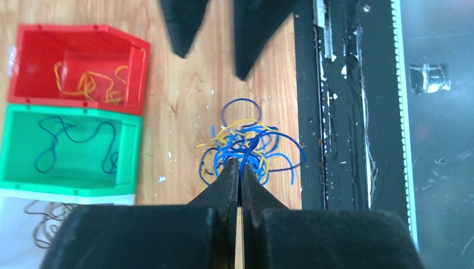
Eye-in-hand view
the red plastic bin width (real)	11.9 cm
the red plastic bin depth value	42.1 cm
